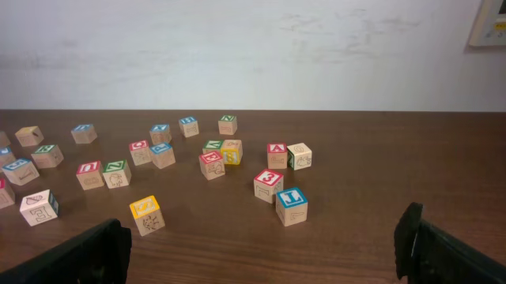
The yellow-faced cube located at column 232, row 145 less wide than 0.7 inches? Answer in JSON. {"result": false}
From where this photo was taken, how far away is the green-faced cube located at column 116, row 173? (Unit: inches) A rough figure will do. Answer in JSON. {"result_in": 15}
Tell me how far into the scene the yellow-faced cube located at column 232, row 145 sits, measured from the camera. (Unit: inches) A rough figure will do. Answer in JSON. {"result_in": 17}
